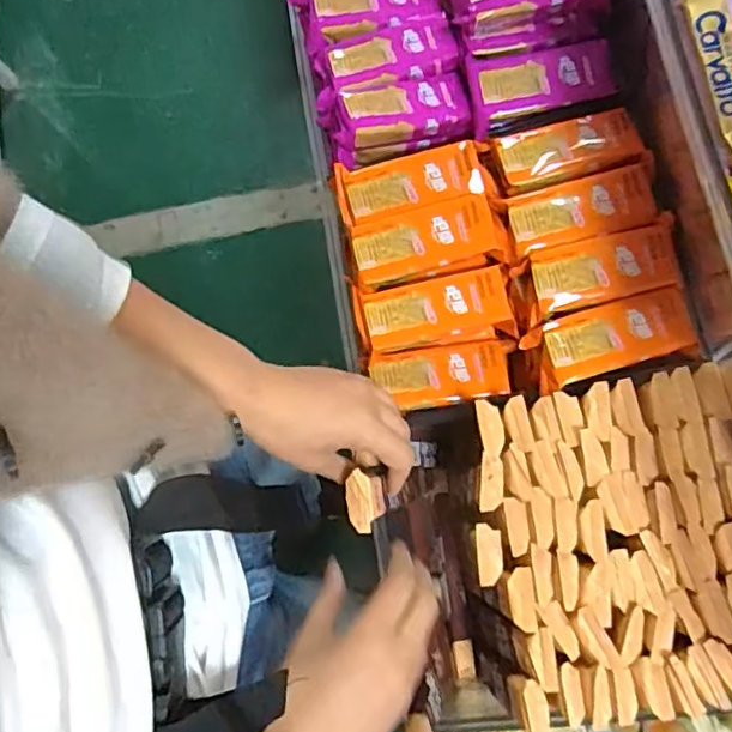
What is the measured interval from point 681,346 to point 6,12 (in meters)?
1.583

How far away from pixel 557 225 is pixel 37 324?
0.404 meters

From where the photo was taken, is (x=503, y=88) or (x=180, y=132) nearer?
(x=503, y=88)

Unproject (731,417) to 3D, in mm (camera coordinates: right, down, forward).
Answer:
(271, 38, 495)

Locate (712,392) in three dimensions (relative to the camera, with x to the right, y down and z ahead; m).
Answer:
(0.261, 0.020, 0.502)

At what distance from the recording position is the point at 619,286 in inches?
20.37

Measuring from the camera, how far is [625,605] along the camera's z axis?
0.483 m

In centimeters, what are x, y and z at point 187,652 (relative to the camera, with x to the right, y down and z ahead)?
(-9.4, 15.0, 36.3)

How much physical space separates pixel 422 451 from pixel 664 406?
0.212 meters

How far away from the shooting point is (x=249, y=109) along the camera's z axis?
4.679 ft

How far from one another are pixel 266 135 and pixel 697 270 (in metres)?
1.104

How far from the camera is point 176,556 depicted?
0.368 m

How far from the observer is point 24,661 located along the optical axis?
271 millimetres

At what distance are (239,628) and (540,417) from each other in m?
0.261

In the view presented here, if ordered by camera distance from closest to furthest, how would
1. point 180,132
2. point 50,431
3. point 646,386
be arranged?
1. point 50,431
2. point 646,386
3. point 180,132

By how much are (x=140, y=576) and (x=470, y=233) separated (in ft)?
1.139

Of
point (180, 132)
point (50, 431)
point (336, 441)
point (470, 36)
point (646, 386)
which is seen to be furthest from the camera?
point (180, 132)

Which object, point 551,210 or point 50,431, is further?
point 551,210

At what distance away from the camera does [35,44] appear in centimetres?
144.7

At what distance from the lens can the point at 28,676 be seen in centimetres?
27.1

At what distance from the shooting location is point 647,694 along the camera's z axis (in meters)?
0.477

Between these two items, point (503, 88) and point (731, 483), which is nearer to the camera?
point (731, 483)

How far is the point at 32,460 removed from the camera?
28.4 centimetres
